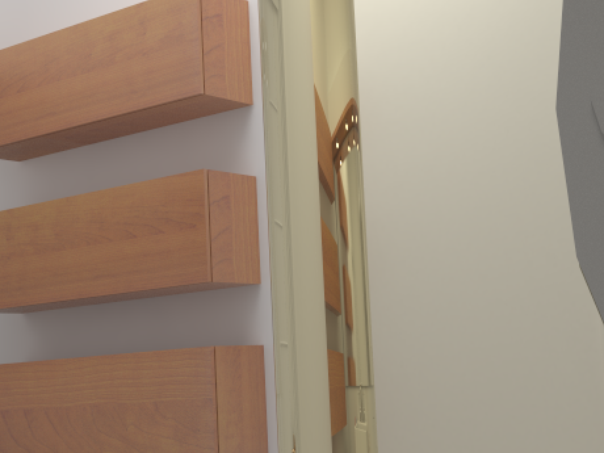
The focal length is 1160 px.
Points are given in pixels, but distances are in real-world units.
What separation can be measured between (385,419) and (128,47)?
8.48 feet

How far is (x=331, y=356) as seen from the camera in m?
0.21

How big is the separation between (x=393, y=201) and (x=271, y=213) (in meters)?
0.02

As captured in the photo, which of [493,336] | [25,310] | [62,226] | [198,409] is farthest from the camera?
[25,310]

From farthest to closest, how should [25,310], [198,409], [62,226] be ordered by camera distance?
[25,310]
[62,226]
[198,409]

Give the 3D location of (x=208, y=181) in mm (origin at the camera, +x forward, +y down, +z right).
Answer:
(2554, -96, -200)

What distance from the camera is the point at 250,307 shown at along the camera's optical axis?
265cm

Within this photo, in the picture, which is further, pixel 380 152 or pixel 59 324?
pixel 59 324

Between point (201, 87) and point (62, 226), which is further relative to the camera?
point (62, 226)

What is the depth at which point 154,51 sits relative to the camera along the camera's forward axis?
2675 millimetres

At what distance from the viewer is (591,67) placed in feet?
0.69

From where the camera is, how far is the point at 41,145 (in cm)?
304

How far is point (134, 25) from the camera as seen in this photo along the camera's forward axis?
2.73 meters

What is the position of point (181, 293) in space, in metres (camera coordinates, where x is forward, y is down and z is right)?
(2.79, 0.16, -0.28)

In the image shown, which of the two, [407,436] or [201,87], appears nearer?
[407,436]

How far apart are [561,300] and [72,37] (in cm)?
276

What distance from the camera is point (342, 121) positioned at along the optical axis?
22cm

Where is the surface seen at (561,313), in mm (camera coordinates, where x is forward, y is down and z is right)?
(214, 16, 48)

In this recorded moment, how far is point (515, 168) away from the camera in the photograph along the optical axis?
0.22 meters

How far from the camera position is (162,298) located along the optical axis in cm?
284

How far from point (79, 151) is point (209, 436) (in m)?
0.95

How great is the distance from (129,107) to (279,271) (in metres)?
2.54

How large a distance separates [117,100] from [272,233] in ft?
8.45
